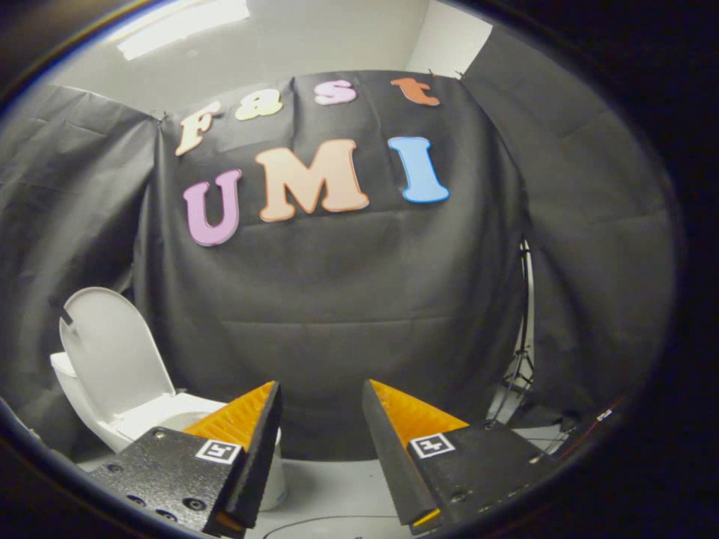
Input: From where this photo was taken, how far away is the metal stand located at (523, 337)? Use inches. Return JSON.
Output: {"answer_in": 32.9}
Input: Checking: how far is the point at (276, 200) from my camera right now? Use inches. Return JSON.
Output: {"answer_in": 30.5}
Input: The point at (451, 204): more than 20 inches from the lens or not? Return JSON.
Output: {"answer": true}
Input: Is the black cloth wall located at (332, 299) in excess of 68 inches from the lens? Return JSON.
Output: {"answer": false}
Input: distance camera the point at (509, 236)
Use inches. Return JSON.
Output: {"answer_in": 31.2}
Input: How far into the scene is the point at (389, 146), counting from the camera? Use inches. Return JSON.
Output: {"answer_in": 30.5}
